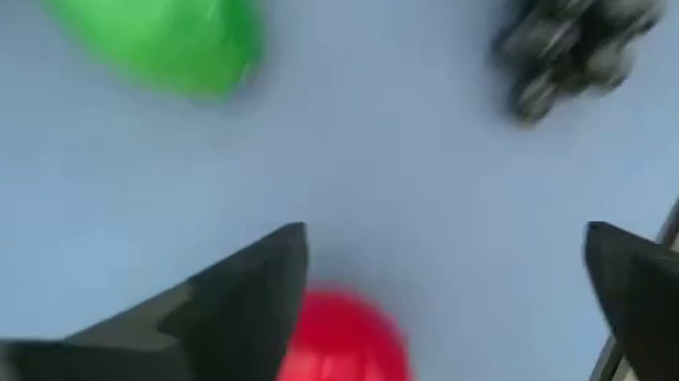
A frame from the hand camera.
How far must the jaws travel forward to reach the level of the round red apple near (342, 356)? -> 0.7 inches
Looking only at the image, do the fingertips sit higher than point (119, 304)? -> yes
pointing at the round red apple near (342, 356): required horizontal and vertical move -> 1.1 inches left; 2.0 inches down
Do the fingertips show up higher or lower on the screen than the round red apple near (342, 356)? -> higher
